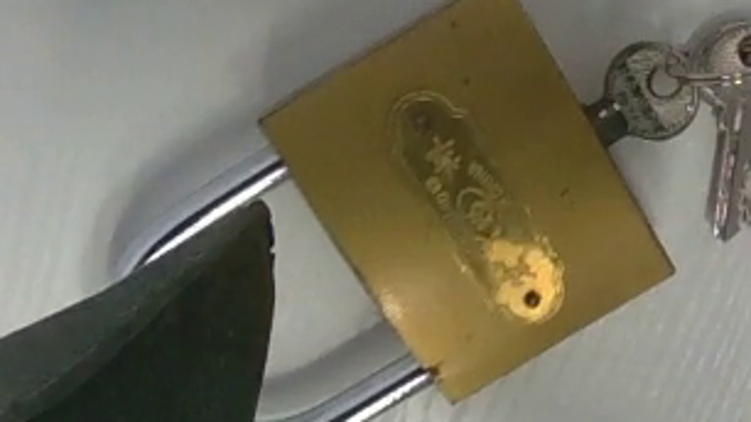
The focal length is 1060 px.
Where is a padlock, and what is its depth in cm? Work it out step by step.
Position in the image: (440, 150)
Edges: (301, 92), (478, 389)
Apparent span = sqrt((478 - 301)^2 + (389 - 92)^2) = 346 px
Physical span ≈ 6.3 cm
Depth = focal length * physical span / apparent span = 1060 * 6.3 / 346 = 19.3 cm
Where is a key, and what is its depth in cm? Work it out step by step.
Position in the image: (742, 52)
Edges: (707, 213), (750, 19)
Apparent span = sqrt((750 - 707)^2 + (213 - 19)^2) = 199 px
Physical span ≈ 4.0 cm
Depth = focal length * physical span / apparent span = 1060 * 4.0 / 199 = 21.3 cm
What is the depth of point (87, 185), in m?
0.19
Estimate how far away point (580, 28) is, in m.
0.20
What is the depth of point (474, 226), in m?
0.19
